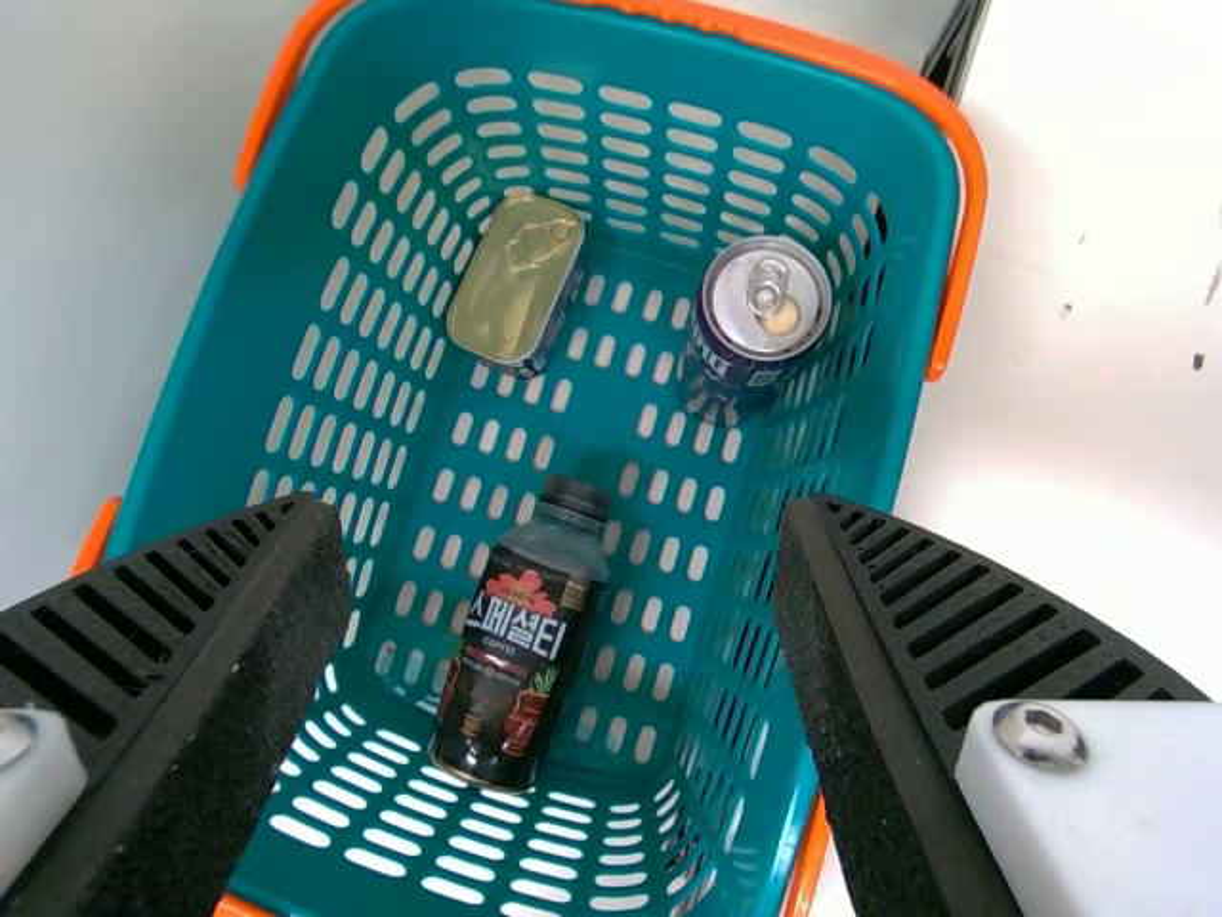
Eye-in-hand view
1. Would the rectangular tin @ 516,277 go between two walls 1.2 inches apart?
No.
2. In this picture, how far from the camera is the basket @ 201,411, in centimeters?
27.8
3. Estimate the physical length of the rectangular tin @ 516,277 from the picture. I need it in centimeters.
10.4
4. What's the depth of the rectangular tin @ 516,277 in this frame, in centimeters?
43.2
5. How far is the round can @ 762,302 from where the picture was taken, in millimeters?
315
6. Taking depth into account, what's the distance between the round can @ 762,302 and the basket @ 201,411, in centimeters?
22.6
